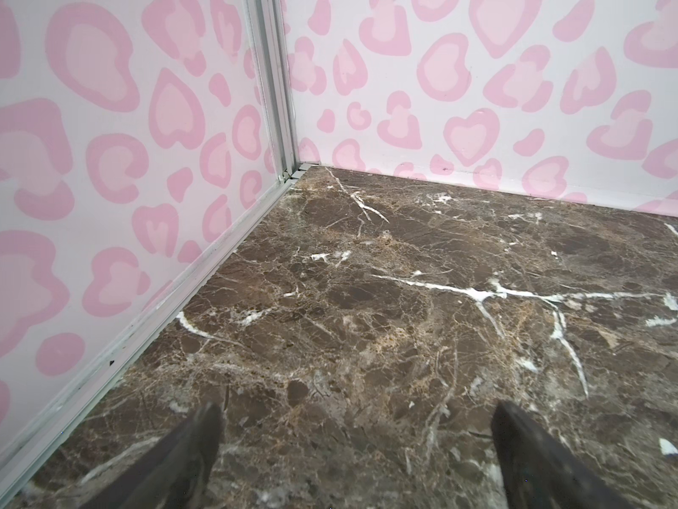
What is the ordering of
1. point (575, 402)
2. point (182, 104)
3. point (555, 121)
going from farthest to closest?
point (555, 121) → point (182, 104) → point (575, 402)

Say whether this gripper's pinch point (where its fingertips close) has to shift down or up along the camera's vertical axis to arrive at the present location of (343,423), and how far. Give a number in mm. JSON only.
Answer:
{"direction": "down", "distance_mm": 55}

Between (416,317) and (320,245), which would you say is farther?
(320,245)

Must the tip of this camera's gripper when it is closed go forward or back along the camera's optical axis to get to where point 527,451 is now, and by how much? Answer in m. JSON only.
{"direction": "back", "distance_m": 0.021}

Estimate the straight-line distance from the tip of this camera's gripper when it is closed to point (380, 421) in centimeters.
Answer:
11.0

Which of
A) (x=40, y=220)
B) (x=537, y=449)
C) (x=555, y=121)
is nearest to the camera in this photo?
(x=537, y=449)

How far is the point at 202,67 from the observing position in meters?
0.330

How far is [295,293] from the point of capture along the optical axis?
27.3cm

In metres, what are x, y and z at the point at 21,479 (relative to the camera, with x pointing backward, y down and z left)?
(-0.182, 0.126, 0.188)

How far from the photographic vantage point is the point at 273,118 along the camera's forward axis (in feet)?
1.447

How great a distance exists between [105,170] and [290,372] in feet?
0.760

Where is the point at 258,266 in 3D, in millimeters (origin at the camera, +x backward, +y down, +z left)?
(-304, 12, 83)

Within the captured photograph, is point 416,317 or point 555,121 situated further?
point 555,121

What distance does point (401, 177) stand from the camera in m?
0.425

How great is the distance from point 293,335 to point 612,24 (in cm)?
44.3

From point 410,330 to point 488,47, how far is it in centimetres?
33.1

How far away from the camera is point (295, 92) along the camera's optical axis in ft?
1.447

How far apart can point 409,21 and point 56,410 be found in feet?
1.652

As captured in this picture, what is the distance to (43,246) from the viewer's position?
0.770ft

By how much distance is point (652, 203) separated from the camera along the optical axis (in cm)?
34.7

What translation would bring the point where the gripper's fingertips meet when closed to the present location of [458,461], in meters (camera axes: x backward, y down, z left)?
(-0.074, 0.068, -0.067)

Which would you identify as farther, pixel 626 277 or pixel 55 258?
pixel 626 277

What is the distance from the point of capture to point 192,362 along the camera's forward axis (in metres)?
0.230

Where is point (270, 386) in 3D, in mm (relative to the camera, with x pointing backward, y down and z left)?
(-211, 90, 49)

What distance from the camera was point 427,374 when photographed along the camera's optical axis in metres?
0.209

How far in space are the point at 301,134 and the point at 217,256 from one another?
0.846ft

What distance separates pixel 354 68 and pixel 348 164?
0.434ft
